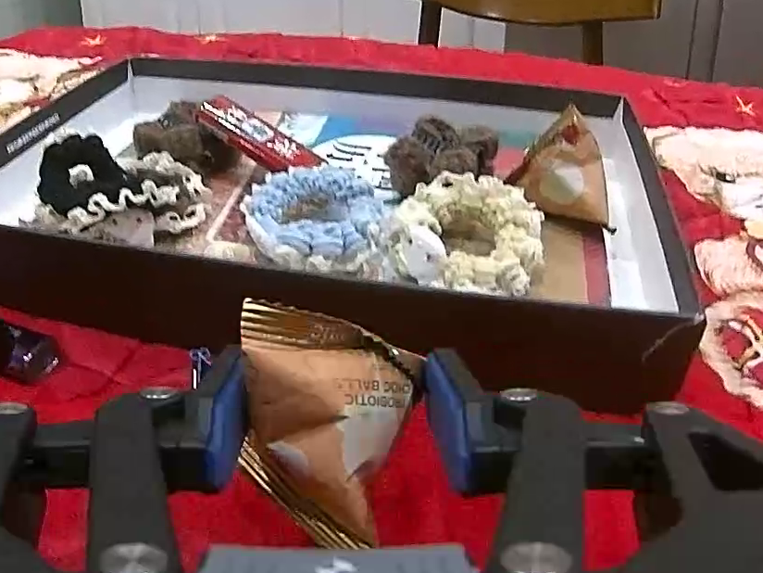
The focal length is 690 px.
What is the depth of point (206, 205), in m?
0.333
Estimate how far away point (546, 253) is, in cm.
29.1
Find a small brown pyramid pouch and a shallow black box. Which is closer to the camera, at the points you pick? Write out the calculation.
Small brown pyramid pouch: at (563, 173), depth ≈ 29.9 cm
Shallow black box: at (624, 353), depth ≈ 20.1 cm
Depths: 20.1 < 29.9
Closer to the camera: shallow black box
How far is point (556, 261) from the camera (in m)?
0.285
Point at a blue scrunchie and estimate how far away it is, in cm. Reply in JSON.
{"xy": [342, 228], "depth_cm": 27.6}
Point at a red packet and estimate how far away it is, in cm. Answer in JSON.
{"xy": [259, 140], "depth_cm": 33.8}
